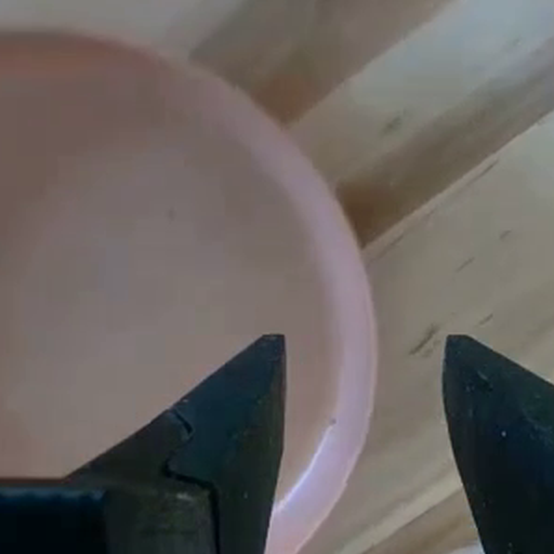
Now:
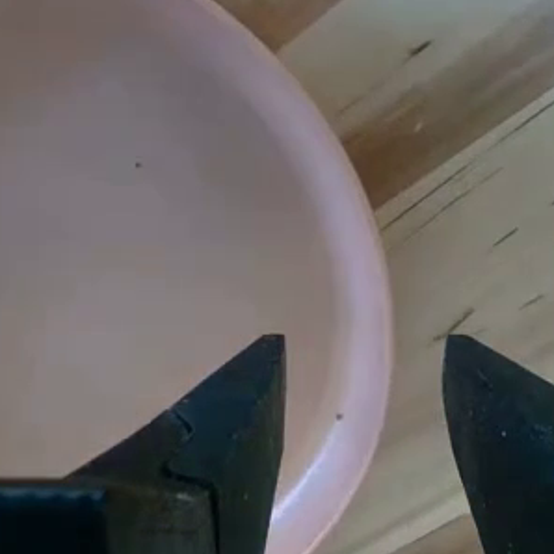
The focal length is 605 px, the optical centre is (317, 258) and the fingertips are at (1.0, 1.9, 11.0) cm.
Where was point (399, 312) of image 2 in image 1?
[382, 329]
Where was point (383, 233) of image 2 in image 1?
[368, 267]
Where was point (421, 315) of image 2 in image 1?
[399, 332]
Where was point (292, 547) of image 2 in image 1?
[292, 540]
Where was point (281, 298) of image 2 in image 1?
[284, 320]
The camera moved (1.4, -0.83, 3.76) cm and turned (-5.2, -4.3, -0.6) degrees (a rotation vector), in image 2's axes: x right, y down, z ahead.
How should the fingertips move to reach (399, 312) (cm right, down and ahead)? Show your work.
In image 1: (382, 329)
Lens distortion: small
Without the rotation = (382, 329) rotated by (5.2, 4.3, 0.6) degrees = (427, 275)
Shift in y = 275 - 312 = -37 px
Pixels from centre = 275 - 258 = 17 px
Depth = (focal length · move down - pixels from centre · move ahead) / shift = (605 · (-0.83) - 17 · 3.76) / (-37) = (-502.15 - 63.92) / (-37) = -566.07 / (-37) = 15.3 cm
Right of the camera = (x - centre x) · depth / focal length = (399 - 317) · 15.3 / 605 = 2.1 cm
Down from the camera = (y - centre y) · depth / focal length = (312 - 258) · 15.3 / 605 = 1.4 cm
From the fingertips = (right, down, depth) - fingertips = (2.1, 1.4, 15.3) - (1.0, 1.9, 11.0) = (1.1, -0.5, 4.3) cm
Is that point where the fingertips would close? no
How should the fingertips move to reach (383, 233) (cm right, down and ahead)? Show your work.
In image 1: (368, 267)
Lens distortion: small
Without the rotation = (368, 267) rotated by (5.2, 4.3, 0.6) degrees = (415, 213)
Shift in x = 415 - 383 = 32 px
Pixels from centre = 415 - 317 = 98 px
Depth = (focal length · move right - pixels from centre · move ahead) / shift = (605 · 1.4 - 98 · 3.76) / 32 = (847 - 368.48) / 32 = 478.52 / 32 = 15.0 cm
Right of the camera = (x - centre x) · depth / focal length = (383 - 317) · 15.0 / 605 = 1.6 cm
Down from the camera = (y - centre y) · depth / focal length = (233 - 258) · 15.0 / 605 = -0.6 cm
From the fingertips = (right, down, depth) - fingertips = (1.6, -0.6, 15.0) - (1.0, 1.9, 11.0) = (0.6, -2.5, 4.0) cm
Is that point where the fingertips would close? no
